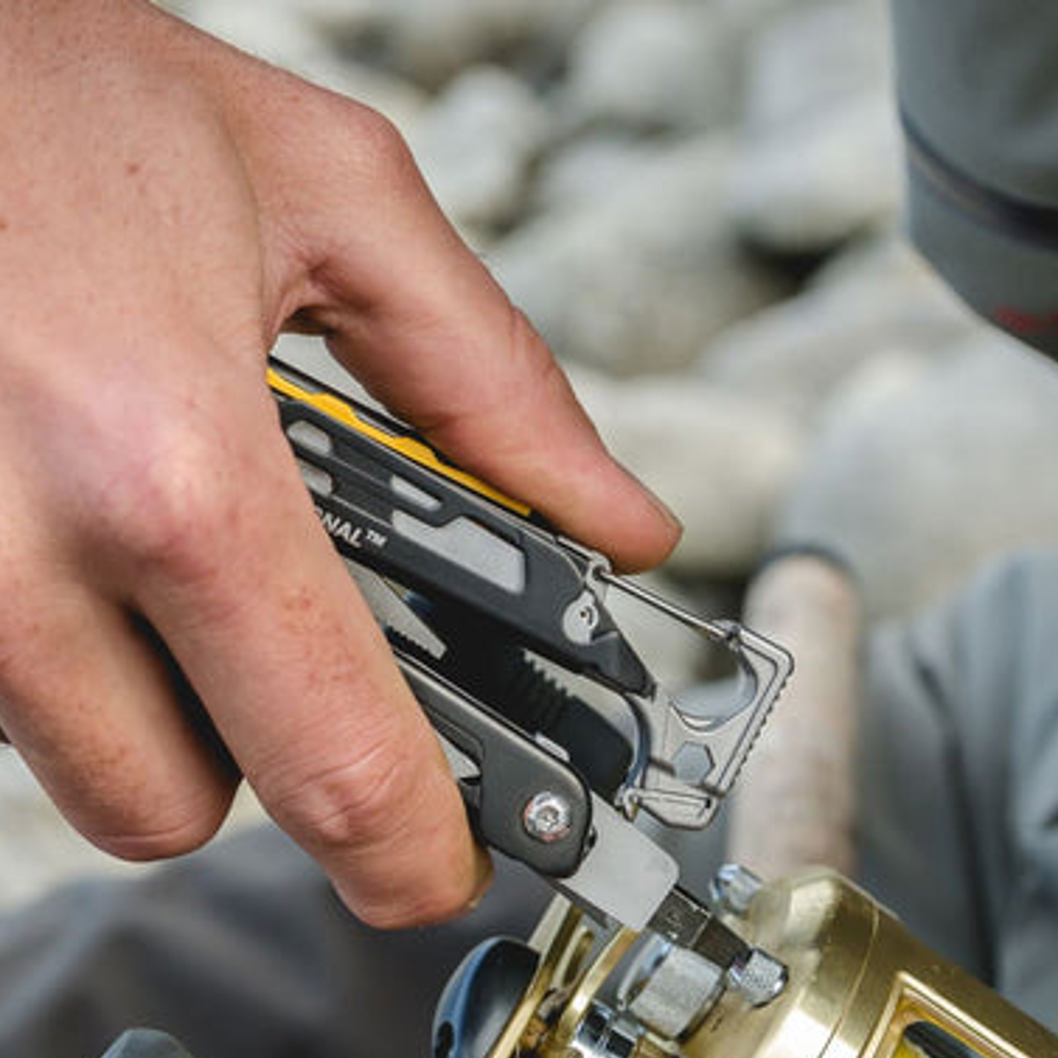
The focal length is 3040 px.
How far from the camera would you say the multi-tool pliers is?
(A) 14.7 in (B) 26.7 in
Answer: (A) 14.7 in
